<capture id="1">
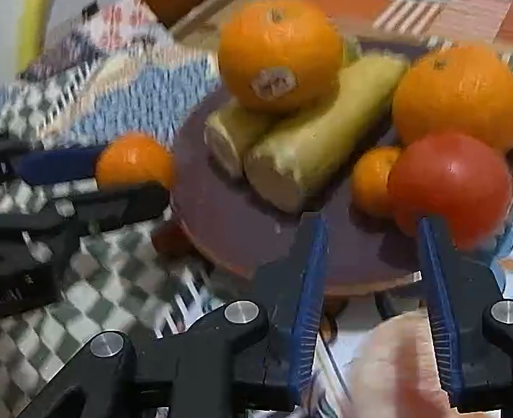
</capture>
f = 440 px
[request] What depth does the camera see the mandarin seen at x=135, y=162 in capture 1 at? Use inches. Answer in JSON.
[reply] {"value_in": 7.3}
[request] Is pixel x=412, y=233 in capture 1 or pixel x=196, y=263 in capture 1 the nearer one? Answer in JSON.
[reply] {"value": "pixel x=412, y=233 in capture 1"}
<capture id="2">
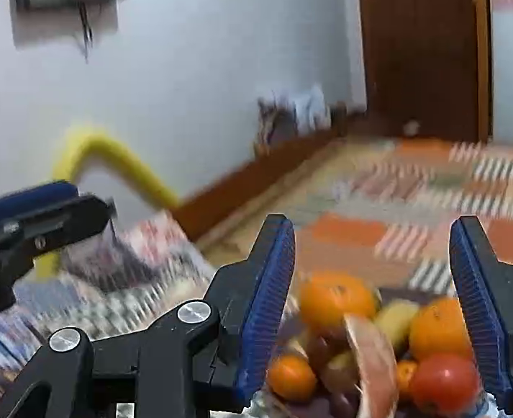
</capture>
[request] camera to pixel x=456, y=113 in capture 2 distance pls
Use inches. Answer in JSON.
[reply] {"value_in": 101.7}
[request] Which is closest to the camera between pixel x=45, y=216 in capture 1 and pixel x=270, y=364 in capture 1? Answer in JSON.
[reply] {"value": "pixel x=270, y=364 in capture 1"}
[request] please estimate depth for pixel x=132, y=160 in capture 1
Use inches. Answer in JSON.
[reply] {"value_in": 7.3}
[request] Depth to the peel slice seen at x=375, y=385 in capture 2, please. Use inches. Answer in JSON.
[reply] {"value_in": 11.4}
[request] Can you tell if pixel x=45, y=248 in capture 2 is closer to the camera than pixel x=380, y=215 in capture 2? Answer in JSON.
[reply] {"value": true}
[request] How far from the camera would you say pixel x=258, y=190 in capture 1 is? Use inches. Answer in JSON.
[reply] {"value_in": 8.9}
